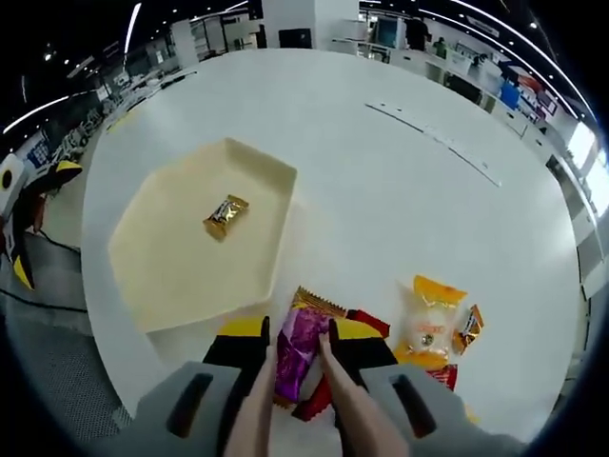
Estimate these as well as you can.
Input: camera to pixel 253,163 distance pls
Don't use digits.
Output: Twenty centimetres.
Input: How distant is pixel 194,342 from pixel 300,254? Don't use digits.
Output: Twelve centimetres.
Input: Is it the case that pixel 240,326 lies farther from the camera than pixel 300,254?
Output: Nope.
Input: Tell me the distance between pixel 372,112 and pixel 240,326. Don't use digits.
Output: Thirty-seven centimetres.
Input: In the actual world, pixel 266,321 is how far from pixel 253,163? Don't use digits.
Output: Sixteen centimetres.
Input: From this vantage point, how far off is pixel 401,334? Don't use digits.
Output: Thirteen centimetres.
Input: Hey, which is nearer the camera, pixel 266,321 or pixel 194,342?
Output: Pixel 266,321.
